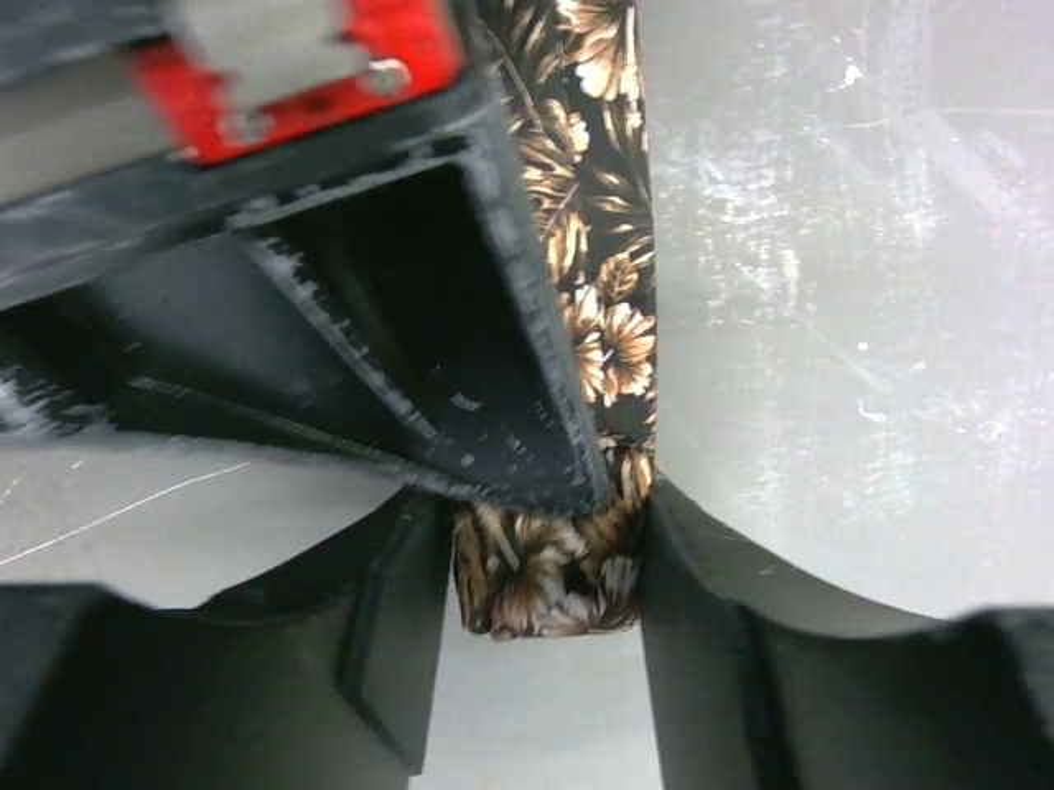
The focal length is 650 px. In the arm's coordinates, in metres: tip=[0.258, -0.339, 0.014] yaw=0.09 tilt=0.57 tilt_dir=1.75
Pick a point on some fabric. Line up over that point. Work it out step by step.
Fabric: at (536, 575)
Spot straight below the gripper: (539, 478)
Gap right in the picture ≈ 0.002 m
Gap up in the picture ≈ -0.005 m
Picture right, in the arm's axes = (cos(yaw), sin(yaw)) = (cos(0.09), sin(0.09)) = (0.996, 0.090)
Picture up, in the arm's axes = (-sin(yaw), cos(yaw)) = (-0.090, 0.996)
Move = gap right × picture right + gap up × picture up = 0.002 × (0.996, 0.090) + (-0.005) × (-0.090, 0.996) = (0.002, -0.005) m
New position = tip + move = (0.258, -0.339) + (0.002, -0.005) = (0.260, -0.344) m
Length of the move = √(0.002² + (-0.005)²) = 0.005 m
Lined up to begin with (within 0.02 m)? 0.005 < 0.02, so yes
